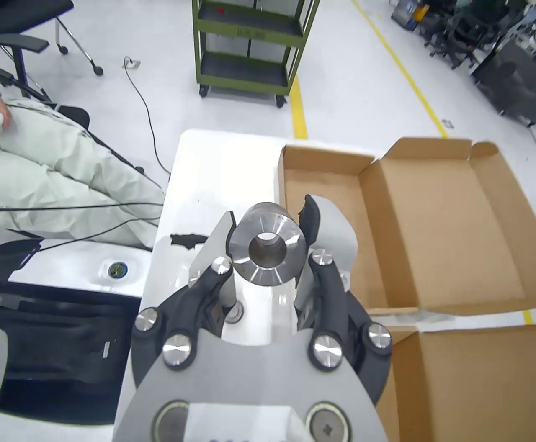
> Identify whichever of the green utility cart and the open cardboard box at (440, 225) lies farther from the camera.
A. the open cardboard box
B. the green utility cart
B
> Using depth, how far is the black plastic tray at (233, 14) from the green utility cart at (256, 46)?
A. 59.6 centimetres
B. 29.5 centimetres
B
